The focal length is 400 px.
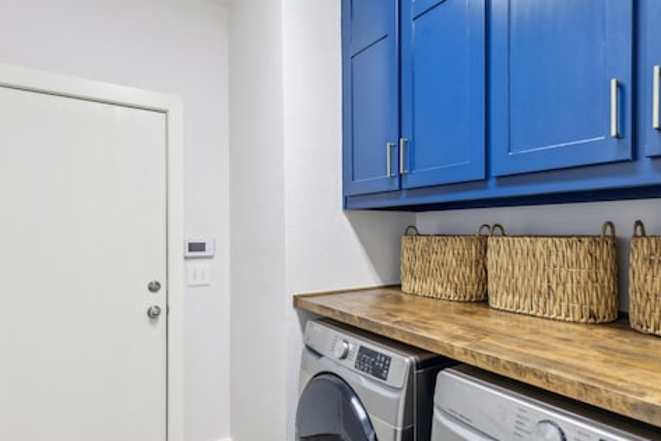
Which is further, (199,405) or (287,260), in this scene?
(199,405)

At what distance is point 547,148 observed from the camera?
3.53 ft

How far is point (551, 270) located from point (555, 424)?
598 mm

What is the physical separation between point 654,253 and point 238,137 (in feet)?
6.50

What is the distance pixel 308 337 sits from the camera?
163 cm

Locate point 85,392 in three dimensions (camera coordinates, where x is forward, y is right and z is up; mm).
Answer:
(2080, -1172, -843)

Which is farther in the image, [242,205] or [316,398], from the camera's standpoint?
[242,205]

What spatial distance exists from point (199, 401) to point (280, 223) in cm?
124

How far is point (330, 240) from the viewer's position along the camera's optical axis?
6.19ft

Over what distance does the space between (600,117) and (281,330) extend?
1.44 m

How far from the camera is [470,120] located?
1299 millimetres

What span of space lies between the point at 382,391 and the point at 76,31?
2.18 m

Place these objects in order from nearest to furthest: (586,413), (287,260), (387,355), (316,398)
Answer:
(586,413), (387,355), (316,398), (287,260)

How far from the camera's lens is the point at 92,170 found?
211cm

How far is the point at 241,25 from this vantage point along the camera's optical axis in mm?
2285

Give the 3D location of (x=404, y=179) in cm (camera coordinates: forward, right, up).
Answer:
(157, 30, 16)

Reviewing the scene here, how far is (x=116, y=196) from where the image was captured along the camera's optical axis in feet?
7.07

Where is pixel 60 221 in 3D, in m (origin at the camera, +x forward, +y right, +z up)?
(2.05, -1.25, -0.01)

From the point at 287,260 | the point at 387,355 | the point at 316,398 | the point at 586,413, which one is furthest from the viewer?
the point at 287,260

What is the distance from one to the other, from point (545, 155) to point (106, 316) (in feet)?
6.92

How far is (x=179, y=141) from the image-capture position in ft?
7.50

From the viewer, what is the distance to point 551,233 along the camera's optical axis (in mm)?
1442

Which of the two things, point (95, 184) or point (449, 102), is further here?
point (95, 184)
